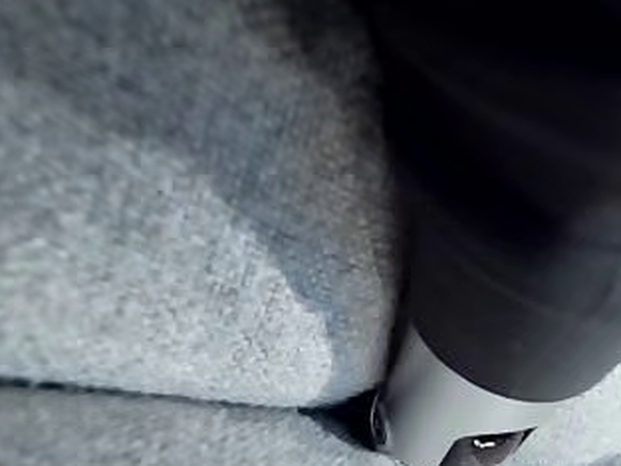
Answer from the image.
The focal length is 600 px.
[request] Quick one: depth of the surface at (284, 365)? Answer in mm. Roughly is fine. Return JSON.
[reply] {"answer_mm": 72}
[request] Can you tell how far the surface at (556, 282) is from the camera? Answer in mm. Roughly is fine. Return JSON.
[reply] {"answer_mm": 65}
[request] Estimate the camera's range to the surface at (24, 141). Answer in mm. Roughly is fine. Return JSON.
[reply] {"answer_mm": 71}
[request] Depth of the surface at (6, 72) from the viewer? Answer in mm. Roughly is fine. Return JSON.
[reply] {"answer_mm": 70}
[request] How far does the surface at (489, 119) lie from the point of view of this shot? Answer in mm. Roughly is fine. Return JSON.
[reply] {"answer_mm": 63}
